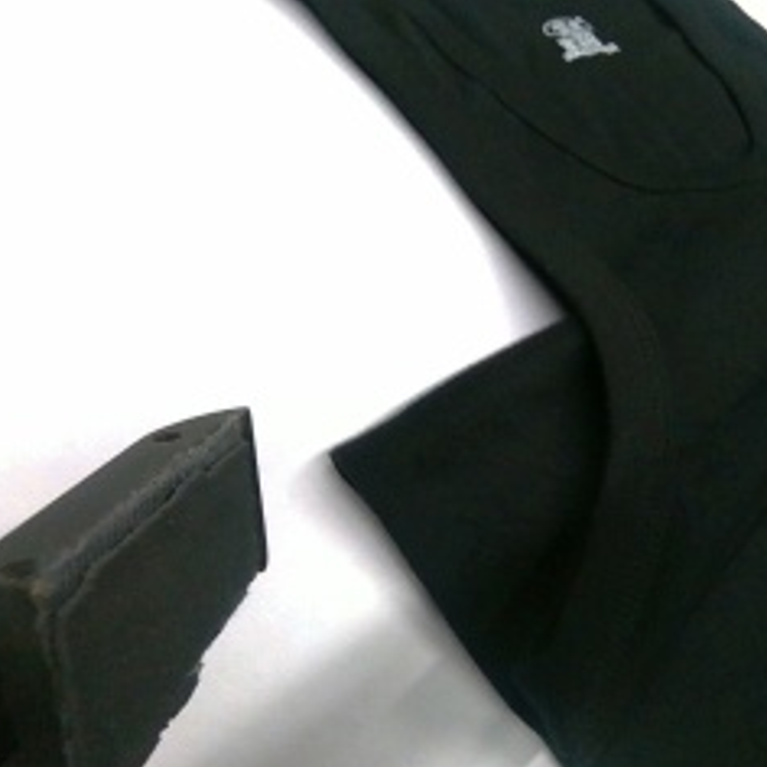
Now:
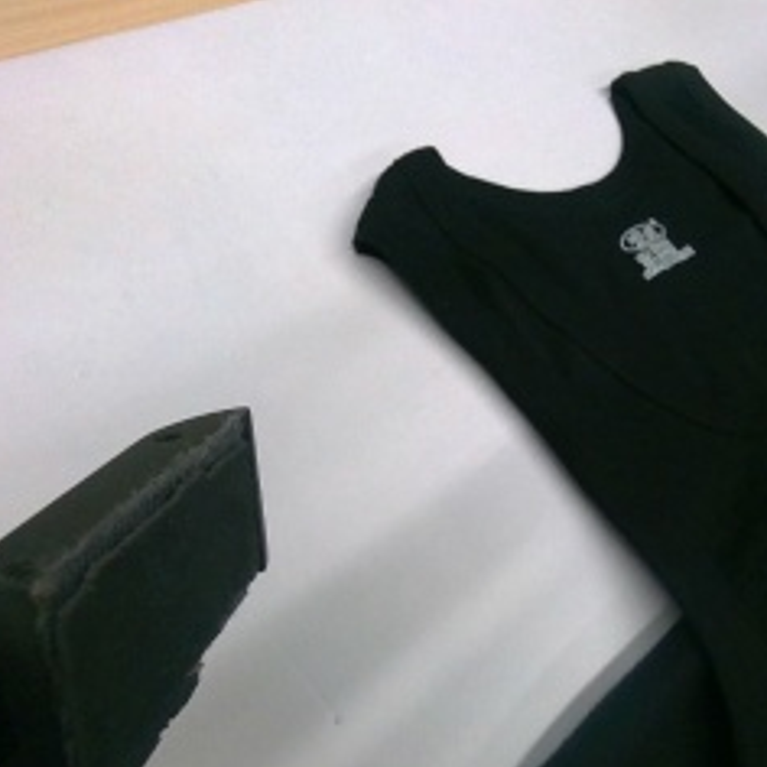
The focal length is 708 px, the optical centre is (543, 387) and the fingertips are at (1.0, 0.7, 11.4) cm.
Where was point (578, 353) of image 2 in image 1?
[486, 97]
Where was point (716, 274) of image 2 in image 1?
[639, 69]
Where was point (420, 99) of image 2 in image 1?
out of view
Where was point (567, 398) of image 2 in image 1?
[470, 127]
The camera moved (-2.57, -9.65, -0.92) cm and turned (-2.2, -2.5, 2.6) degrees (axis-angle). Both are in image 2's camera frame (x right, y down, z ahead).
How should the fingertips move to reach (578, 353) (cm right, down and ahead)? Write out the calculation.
In image 1: (486, 97)
Lens distortion: small
Corrected for the turn = (486, 97) rotated by (2.2, 2.5, -2.6) degrees = (502, 68)
Disparity in y = 68 − 353 = -285 px
Pixels from centre = 68 − 387 = -319 px
Depth = (focal length × move down − pixels from centre × move ahead) / disparity = (708 × (-9.65) − (-319) × (-0.92)) / (-285) = (-6832.2 − 293.48) / (-285) = -7125.68 / (-285) = 25.0 cm
Right of the camera = (x − centre x) × depth / focal length = (578 − 543) × 25.0 / 708 = 1.2 cm
Down from the camera = (y − centre y) × depth / focal length = (353 − 387) × 25.0 / 708 = -1.2 cm
From the fingertips = (right, down, depth) − fingertips = (1.2, -1.2, 25.0) − (1.0, 0.7, 11.4) = (0.2, -1.9, 13.6) cm
Between the fingers? no
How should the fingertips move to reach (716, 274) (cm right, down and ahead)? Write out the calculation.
In image 1: (639, 69)
Lens distortion: small
Corrected for the turn = (639, 69) rotated by (2.2, 2.5, -2.6) degrees = (657, 29)
Disparity in y = 29 − 274 = -245 px
Pixels from centre = 29 − 387 = -358 px
Depth = (focal length × move down − pixels from centre × move ahead) / disparity = (708 × (-9.65) − (-358) × (-0.92)) / (-245) = (-6832.2 − 329.36) / (-245) = -7161.56 / (-245) = 29.2 cm
Right of the camera = (x − centre x) × depth / focal length = (716 − 543) × 29.2 / 708 = 7.1 cm
Down from the camera = (y − centre y) × depth / focal length = (274 − 387) × 29.2 / 708 = -4.7 cm
From the fingertips = (right, down, depth) − fingertips = (7.1, -4.7, 29.2) − (1.0, 0.7, 11.4) = (6.1, -5.4, 17.8) cm
Between the fingers? no
